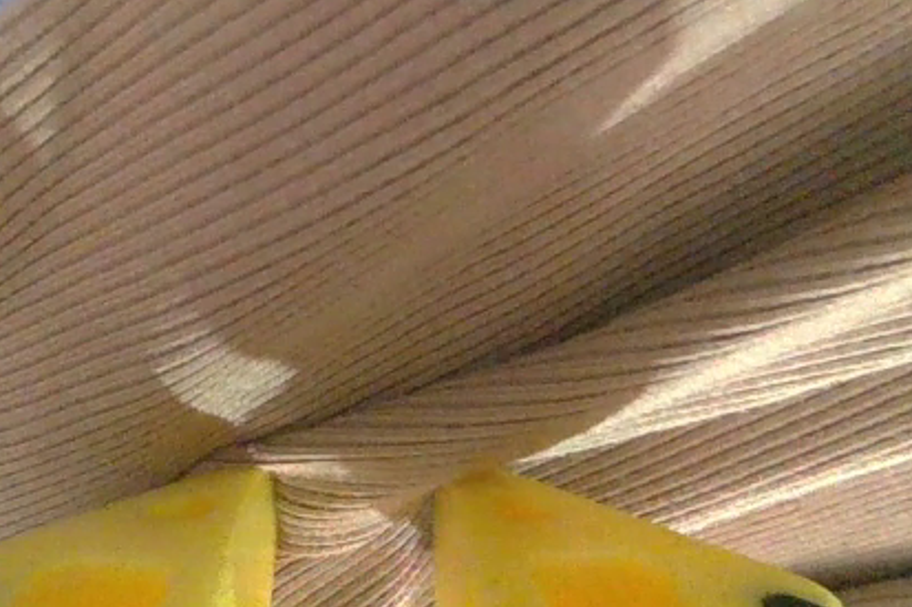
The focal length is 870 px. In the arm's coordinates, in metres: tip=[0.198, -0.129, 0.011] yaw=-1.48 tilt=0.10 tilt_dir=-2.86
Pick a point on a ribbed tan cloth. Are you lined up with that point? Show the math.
Ribbed tan cloth: pixel (458, 96)
Spot straight below the gripper: (347, 510)
Gap right in the picture ≈ 0.009 m
Gap up in the picture ≈ 0.049 m
Picture right, in the arm's axes = (cos(yaw), sin(yaw)) = (cos(-1.48), sin(-1.48)) = (0.091, -0.996)
Picture up, in the arm's axes = (-sin(yaw), cos(yaw)) = (0.996, 0.091)
Move = gap right × picture right + gap up × picture up = 0.009 × (0.091, -0.996) + 0.049 × (0.996, 0.091) = (0.050, -0.005) m
Target = tip + move = (0.198, -0.129) + (0.050, -0.005) = (0.248, -0.134) m
Length of the move = √(0.050² + (-0.005)²) = 0.050 m
Lined up (within 0.02 m)? 0.050 ≥ 0.02, so no
